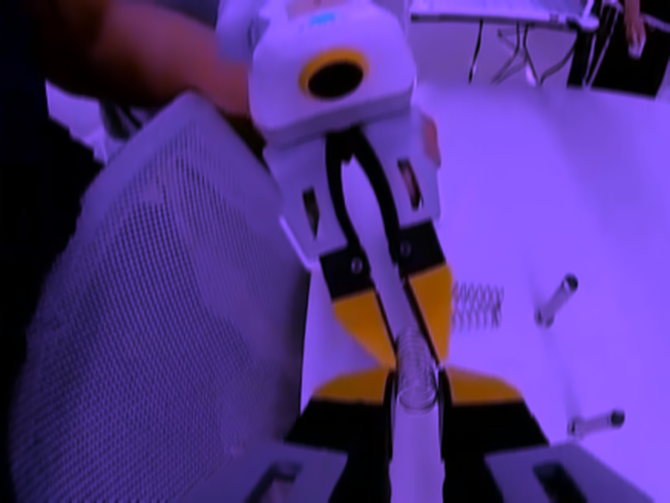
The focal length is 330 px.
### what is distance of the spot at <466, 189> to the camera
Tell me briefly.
Somewhere near 308 mm.

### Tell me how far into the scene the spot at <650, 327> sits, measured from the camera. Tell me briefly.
The depth is 173 mm.

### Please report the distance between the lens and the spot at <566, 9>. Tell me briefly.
Close to 261 mm.

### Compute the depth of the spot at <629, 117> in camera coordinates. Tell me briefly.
About 335 mm.

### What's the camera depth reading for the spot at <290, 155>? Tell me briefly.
I'd estimate 154 mm.

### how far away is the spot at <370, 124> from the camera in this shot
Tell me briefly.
I'd estimate 151 mm.

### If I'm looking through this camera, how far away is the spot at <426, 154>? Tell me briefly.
The depth is 149 mm.

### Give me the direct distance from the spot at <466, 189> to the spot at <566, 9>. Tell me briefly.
My estimate is 310 mm.

